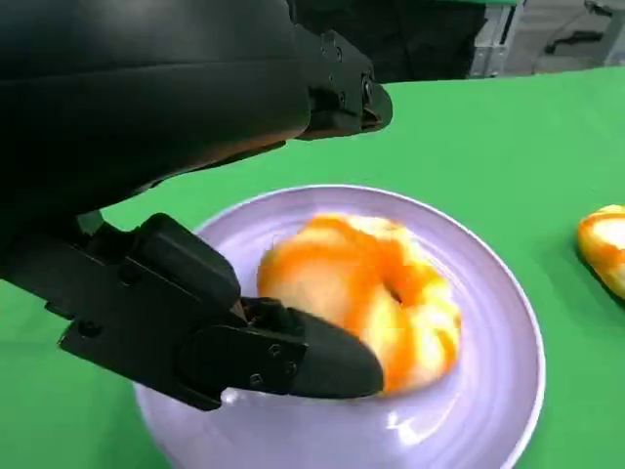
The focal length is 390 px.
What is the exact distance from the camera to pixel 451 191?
0.314 metres

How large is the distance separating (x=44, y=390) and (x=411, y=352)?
178 mm

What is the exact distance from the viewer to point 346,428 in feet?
0.560

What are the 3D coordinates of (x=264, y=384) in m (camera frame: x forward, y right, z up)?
(0.098, -0.014, -0.038)

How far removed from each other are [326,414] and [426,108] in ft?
1.198

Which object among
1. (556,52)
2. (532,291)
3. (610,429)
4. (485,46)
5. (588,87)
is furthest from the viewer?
(556,52)

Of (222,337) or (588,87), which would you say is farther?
(588,87)

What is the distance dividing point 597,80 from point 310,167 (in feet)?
1.443

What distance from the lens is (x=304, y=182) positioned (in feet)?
1.058

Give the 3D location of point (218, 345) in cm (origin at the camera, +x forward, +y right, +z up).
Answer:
(9.1, -2.4, -2.6)

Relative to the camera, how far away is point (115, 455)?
165 mm

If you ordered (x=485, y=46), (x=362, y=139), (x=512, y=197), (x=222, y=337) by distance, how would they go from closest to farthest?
(x=222, y=337) < (x=512, y=197) < (x=362, y=139) < (x=485, y=46)

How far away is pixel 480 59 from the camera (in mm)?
801

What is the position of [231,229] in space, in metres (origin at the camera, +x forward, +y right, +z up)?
(0.248, -0.055, 0.004)

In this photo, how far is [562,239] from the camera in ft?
0.884

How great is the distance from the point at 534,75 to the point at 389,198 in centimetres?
40.3

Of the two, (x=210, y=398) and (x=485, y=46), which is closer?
(x=210, y=398)

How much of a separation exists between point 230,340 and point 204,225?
6.09 inches

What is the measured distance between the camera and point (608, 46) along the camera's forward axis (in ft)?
2.985

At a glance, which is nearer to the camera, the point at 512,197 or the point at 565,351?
the point at 565,351

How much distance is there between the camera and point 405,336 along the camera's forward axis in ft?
0.568

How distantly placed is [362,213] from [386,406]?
132 millimetres

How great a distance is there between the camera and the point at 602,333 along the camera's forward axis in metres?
0.212
